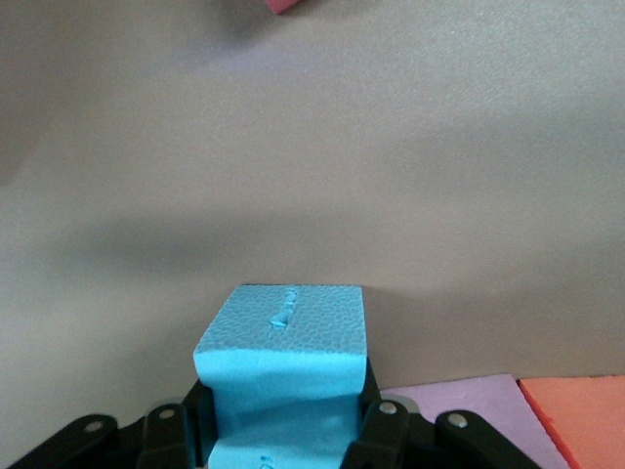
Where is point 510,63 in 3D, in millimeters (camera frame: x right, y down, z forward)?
(77, -68, 147)

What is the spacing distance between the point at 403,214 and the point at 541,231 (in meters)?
0.059

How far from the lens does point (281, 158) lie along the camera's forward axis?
0.166 metres

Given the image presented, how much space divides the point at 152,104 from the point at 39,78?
0.180 ft

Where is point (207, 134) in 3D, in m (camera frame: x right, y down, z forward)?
(-0.048, -0.045, 0.168)

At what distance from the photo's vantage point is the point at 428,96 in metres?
0.153

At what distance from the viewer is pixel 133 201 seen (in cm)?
18.0

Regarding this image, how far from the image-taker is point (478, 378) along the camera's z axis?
0.596 ft

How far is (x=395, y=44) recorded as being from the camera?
150 mm

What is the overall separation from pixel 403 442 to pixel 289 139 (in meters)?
0.121

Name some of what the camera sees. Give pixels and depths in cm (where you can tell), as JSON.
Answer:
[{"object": "light blue block", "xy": [284, 375], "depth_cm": 12.2}, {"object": "lilac block", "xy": [469, 405]}]

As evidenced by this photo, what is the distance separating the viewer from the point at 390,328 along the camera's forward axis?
0.181 meters

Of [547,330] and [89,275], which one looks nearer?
[547,330]

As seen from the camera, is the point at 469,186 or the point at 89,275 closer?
the point at 469,186

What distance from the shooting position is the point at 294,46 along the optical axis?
155 millimetres

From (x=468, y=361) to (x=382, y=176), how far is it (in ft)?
0.322

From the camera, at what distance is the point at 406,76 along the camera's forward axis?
0.500 feet

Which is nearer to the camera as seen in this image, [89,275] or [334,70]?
[334,70]
